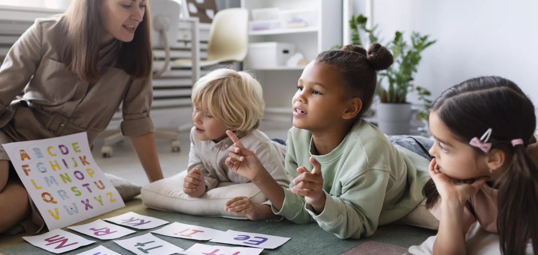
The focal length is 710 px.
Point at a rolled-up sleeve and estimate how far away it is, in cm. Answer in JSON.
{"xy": [138, 108], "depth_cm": 233.8}
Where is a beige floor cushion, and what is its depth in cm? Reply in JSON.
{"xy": [201, 205], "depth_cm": 210.2}
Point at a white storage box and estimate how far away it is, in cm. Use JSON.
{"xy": [269, 55], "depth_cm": 473.0}
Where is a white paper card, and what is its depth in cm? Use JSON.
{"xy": [250, 240], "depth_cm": 185.6}
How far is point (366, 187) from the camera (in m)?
1.809
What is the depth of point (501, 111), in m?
1.501
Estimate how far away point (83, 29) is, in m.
2.134
